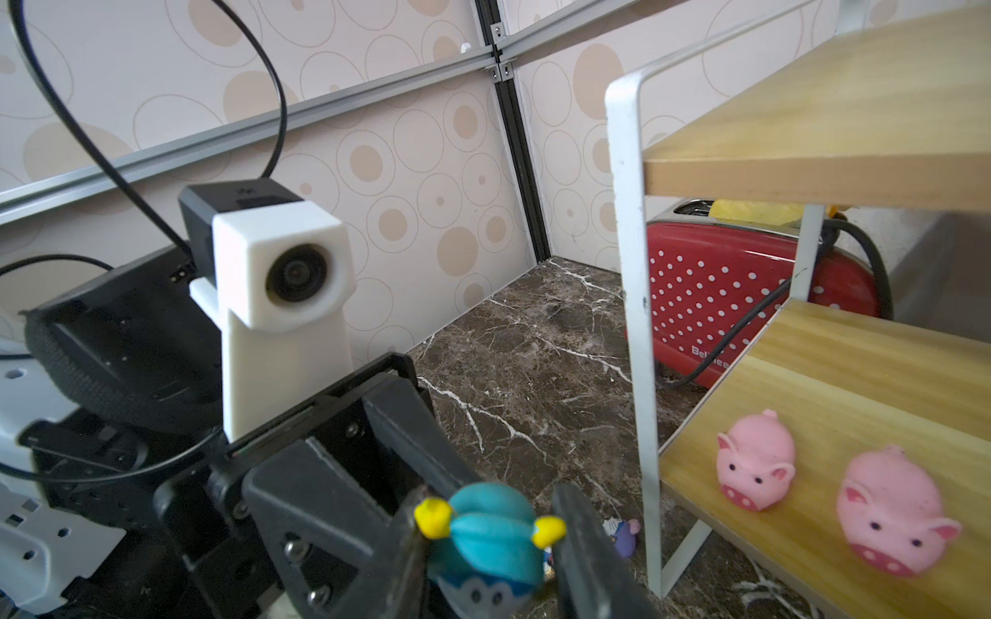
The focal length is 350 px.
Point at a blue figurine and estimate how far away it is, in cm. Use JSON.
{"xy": [490, 536], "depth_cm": 7.5}
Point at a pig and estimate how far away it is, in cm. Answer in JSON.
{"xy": [755, 460], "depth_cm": 17.4}
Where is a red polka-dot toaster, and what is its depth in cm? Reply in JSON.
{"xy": [717, 263], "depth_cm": 34.4}
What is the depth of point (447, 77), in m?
0.636
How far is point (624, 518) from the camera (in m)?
0.345
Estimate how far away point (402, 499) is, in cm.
15.2
